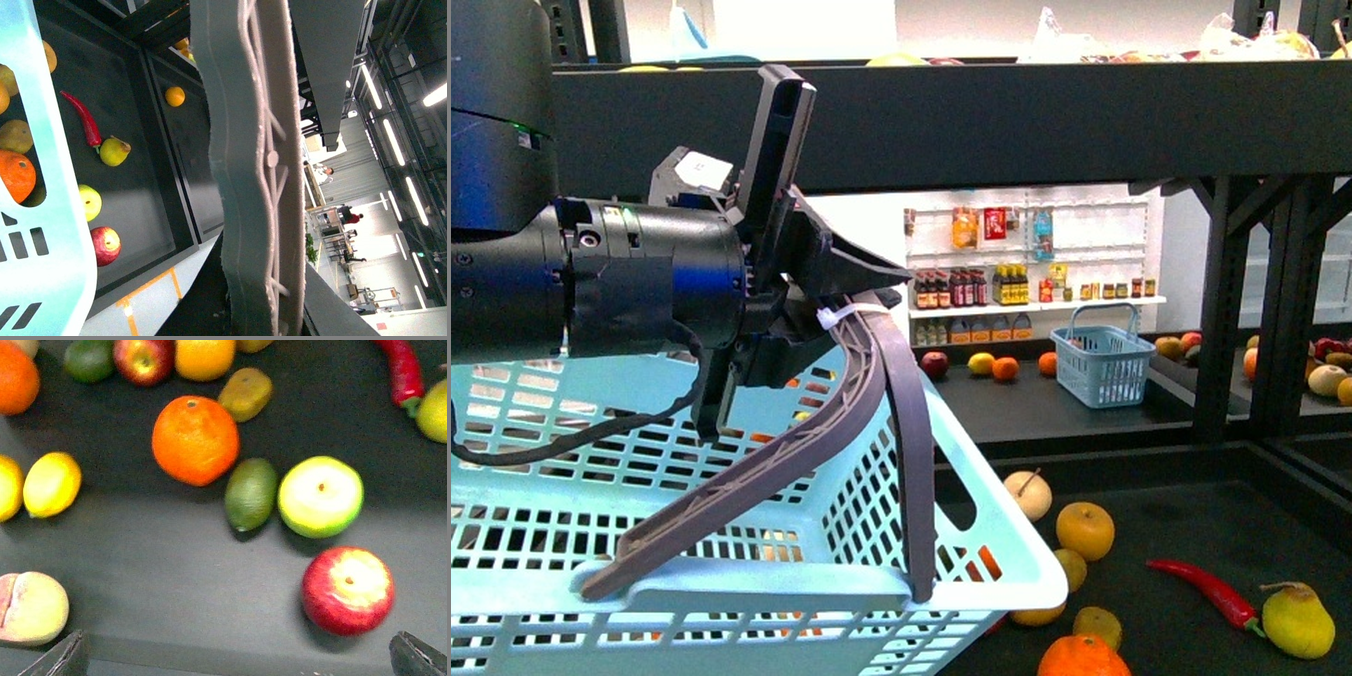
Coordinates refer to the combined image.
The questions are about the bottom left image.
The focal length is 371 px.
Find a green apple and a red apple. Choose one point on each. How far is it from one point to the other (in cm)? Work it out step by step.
Green apple: at (320, 495), depth ≈ 36.8 cm
Red apple: at (346, 591), depth ≈ 32.5 cm
Offset across the image ≈ 9.3 cm
Depth offset = 36.8 - 32.5 = 4.3 cm
Total distance = sqrt(offset across the image^2 + depth offset^2) = sqrt(9.3^2 + 4.3^2) = 10.2 cm
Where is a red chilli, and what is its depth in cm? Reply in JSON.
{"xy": [403, 370], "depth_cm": 45.3}
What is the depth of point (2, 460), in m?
0.453
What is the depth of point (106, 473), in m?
0.485
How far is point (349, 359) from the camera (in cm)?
50.2
